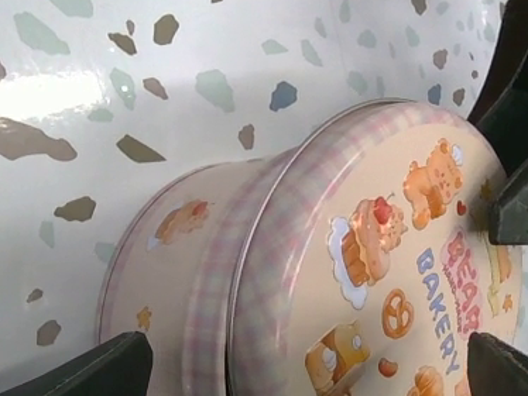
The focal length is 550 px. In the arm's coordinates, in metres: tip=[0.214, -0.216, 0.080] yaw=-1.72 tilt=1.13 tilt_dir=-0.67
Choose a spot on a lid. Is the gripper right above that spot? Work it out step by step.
Lid: at (370, 276)
Going straight down, the gripper lands at: (306, 344)
Gap right in the picture: about 0.015 m
Gap up in the picture: about 0.018 m
Picture right, in the arm's axes = (cos(yaw), sin(yaw)) = (cos(-1.72), sin(-1.72)) = (-0.149, -0.989)
Picture up, in the arm's axes = (-sin(yaw), cos(yaw)) = (0.989, -0.149)
Move = gap right * picture right + gap up * picture up = 0.015 * (-0.149, -0.989) + 0.018 * (0.989, -0.149) = (0.016, -0.018) m
Goal = tip + move = (0.214, -0.216) + (0.016, -0.018) = (0.230, -0.234) m
Distance to move = sqrt(0.016^2 + (-0.018)^2) = 0.024 m
Lined up (within 0.02 m)? 0.024 >= 0.02, so no
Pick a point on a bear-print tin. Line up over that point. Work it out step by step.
Bear-print tin: at (307, 288)
Going straight down, the gripper lands at: (306, 344)
Gap right in the picture: about -0.007 m
Gap up in the picture: about 0.015 m
Picture right, in the arm's axes = (cos(yaw), sin(yaw)) = (cos(-1.72), sin(-1.72)) = (-0.149, -0.989)
Picture up, in the arm's axes = (-sin(yaw), cos(yaw)) = (0.989, -0.149)
Move = gap right * picture right + gap up * picture up = -0.007 * (-0.149, -0.989) + 0.015 * (0.989, -0.149) = (0.016, 0.005) m
Goal = tip + move = (0.214, -0.216) + (0.016, 0.005) = (0.230, -0.211) m
Distance to move = sqrt(0.016^2 + 0.005^2) = 0.017 m
Lined up to begin with (within 0.02 m)? 0.017 < 0.02, so yes
